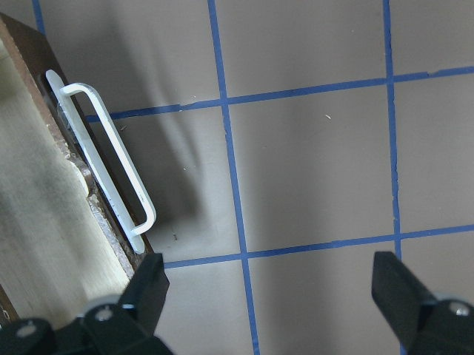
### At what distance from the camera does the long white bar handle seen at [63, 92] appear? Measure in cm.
33.8 centimeters.

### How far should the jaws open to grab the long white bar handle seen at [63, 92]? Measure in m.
0.037 meters.

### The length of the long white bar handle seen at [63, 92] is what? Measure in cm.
16.3 centimeters.

